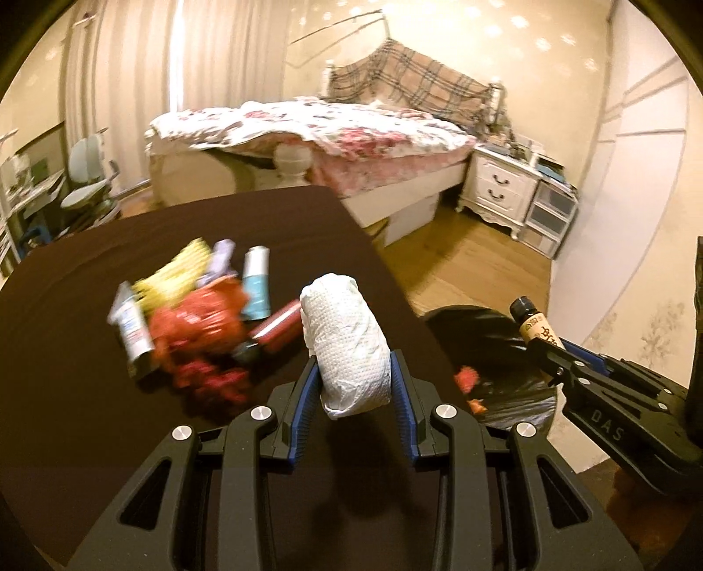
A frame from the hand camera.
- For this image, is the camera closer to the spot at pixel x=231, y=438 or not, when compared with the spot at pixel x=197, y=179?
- Yes
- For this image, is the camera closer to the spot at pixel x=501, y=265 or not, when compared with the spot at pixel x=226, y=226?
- No
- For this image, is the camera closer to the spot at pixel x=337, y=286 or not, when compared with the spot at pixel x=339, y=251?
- Yes
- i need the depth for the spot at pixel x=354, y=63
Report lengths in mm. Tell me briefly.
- The camera is 1970 mm from the spot at pixel x=354, y=63.
